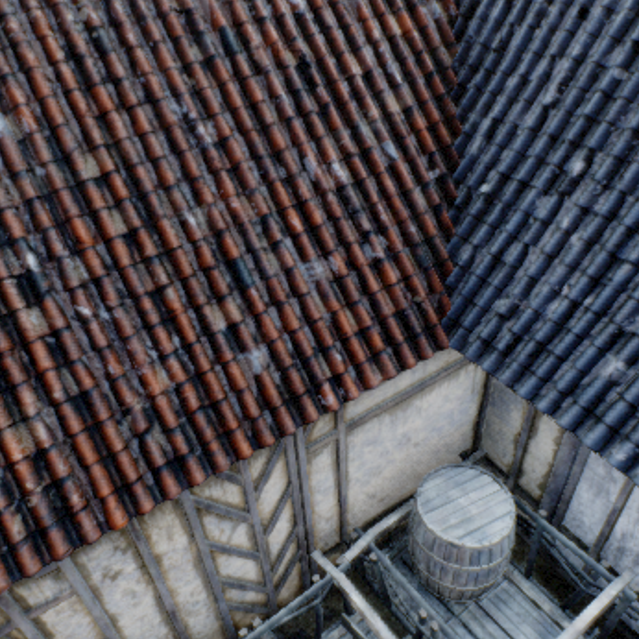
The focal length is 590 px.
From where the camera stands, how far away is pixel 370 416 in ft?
16.6

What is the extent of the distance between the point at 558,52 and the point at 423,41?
1.22 m

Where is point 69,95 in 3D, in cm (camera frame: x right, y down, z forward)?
(-178, -158, 413)

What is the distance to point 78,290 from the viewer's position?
12.8 feet

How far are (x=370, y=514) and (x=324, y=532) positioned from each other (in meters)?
0.60

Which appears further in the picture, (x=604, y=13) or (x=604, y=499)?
(x=604, y=499)

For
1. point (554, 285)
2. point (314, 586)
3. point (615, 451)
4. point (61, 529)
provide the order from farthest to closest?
1. point (314, 586)
2. point (554, 285)
3. point (615, 451)
4. point (61, 529)

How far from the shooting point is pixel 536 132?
15.8 ft

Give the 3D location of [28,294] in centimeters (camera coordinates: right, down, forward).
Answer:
(-194, -16, 383)

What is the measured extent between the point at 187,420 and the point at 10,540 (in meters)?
1.29

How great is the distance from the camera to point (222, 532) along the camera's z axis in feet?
15.6

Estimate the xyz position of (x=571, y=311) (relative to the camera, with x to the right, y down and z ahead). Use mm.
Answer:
(1787, -52, 4318)

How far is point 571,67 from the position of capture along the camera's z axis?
4.70m

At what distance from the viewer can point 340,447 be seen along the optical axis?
16.5 ft

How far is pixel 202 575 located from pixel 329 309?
2495 mm

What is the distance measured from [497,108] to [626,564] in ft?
14.0

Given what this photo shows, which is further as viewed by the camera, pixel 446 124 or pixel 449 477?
pixel 449 477

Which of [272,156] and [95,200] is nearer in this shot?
[95,200]

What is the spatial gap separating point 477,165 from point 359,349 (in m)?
1.96

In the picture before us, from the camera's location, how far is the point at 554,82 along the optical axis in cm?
477

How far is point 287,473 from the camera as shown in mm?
4834

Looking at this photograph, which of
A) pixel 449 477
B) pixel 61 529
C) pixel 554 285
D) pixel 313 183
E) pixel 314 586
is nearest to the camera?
pixel 61 529

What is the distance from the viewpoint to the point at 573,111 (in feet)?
15.3
